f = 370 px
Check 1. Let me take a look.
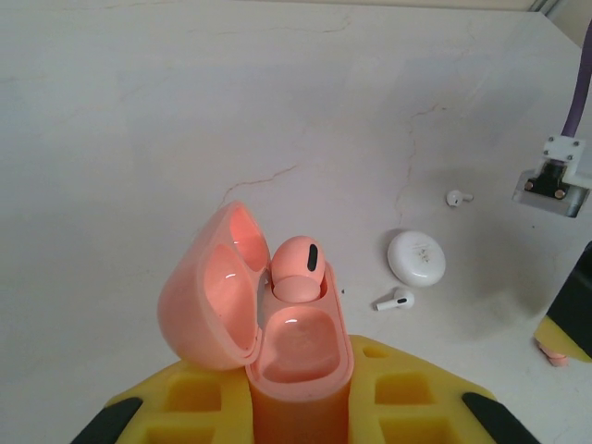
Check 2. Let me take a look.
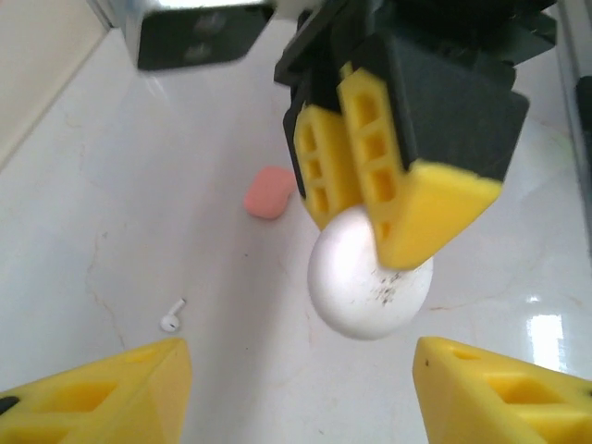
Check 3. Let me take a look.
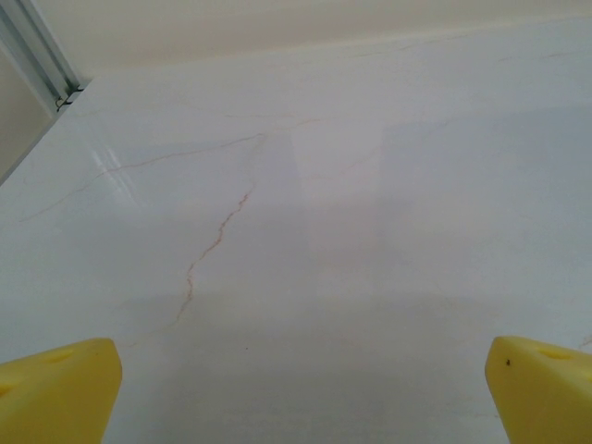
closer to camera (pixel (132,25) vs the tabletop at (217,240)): tabletop at (217,240)
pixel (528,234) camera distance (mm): 194
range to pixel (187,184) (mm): 260
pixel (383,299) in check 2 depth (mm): 119
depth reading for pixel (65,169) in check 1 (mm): 285
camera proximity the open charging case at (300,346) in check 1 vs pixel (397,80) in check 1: open charging case at (300,346) in check 1
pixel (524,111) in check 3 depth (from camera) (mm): 268
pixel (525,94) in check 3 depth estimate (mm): 283
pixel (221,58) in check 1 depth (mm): 402
